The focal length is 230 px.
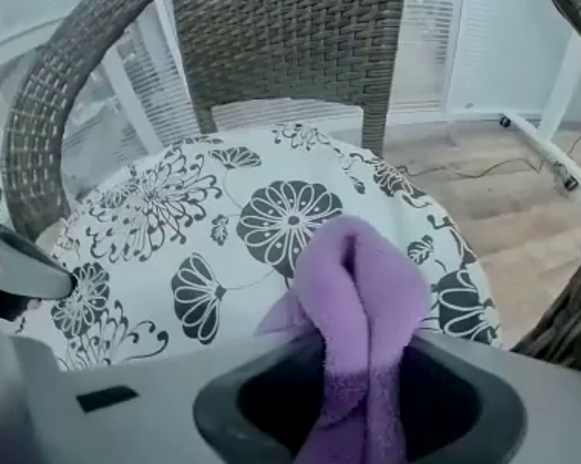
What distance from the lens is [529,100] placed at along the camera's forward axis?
2.211ft

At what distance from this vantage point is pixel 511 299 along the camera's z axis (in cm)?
38.8

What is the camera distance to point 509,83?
65.0 cm

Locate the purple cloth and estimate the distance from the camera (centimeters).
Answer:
(354, 296), 9.2 centimeters

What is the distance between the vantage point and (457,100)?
0.776 metres

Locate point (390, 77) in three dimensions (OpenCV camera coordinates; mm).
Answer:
(79, -135, 161)

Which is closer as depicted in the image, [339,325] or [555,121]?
[339,325]

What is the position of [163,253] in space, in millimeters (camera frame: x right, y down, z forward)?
(-106, 18, 193)

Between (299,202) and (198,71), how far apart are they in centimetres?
22.4

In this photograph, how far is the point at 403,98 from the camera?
844 millimetres

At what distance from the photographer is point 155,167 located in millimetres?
284

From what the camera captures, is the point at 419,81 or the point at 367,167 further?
the point at 419,81

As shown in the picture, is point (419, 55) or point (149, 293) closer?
point (149, 293)

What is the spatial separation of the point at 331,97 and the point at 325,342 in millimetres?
218

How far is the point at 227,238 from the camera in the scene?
18.5 centimetres

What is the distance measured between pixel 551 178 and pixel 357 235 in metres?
1.056

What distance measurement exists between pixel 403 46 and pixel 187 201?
98.5 cm

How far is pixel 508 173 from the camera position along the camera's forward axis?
1.932 ft
